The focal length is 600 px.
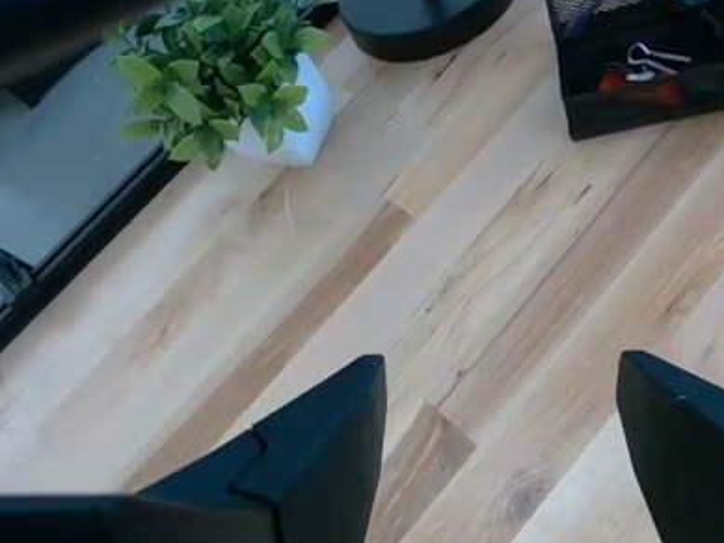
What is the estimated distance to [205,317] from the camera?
44.6 cm

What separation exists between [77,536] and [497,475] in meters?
0.290

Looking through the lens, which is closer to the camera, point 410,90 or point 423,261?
point 423,261

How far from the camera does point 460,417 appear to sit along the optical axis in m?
0.324

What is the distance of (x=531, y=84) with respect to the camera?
0.414 m

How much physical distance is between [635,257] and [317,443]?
0.295 meters

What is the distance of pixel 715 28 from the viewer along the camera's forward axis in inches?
13.17

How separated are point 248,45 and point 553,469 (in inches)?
11.96

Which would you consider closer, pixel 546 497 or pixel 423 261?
pixel 546 497

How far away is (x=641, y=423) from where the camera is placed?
9.0 centimetres

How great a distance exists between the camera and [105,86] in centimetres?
262.7

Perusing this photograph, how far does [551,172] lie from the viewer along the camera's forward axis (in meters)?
0.372

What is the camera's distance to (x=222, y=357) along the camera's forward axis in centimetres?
42.0

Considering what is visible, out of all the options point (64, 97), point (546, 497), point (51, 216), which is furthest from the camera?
point (64, 97)

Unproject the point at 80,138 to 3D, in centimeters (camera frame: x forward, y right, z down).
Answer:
(250.3, -107.1, -51.4)

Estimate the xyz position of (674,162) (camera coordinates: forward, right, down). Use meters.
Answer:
(0.336, 0.186, -0.065)

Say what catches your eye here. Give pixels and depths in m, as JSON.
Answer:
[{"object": "potted plant", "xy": [224, 75], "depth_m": 0.378}]

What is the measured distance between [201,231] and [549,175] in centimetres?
27.2
